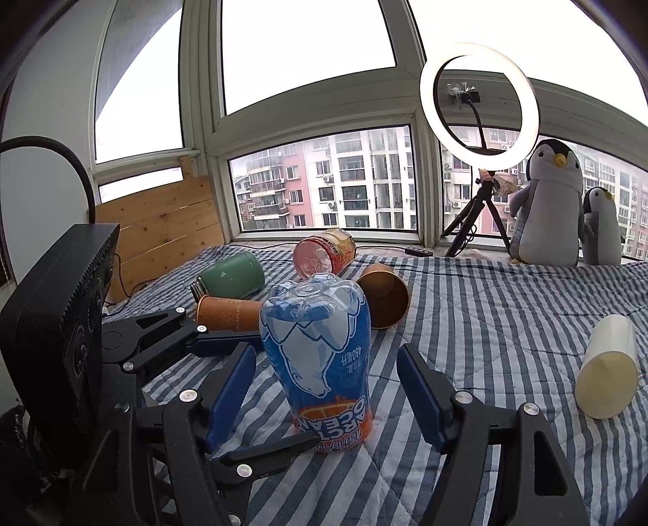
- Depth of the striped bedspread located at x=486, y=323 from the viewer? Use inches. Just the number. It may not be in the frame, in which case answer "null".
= 10.7
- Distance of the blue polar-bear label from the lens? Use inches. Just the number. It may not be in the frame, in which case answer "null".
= 4.8
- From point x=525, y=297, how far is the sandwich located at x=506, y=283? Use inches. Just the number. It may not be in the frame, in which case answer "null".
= null
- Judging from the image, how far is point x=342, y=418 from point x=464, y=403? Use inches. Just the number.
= 4.0
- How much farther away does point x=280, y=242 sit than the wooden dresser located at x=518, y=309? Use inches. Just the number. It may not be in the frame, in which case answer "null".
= null
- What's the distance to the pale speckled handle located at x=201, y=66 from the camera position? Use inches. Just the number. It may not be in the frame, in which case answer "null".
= null
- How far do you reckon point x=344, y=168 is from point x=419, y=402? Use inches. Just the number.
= 26.6
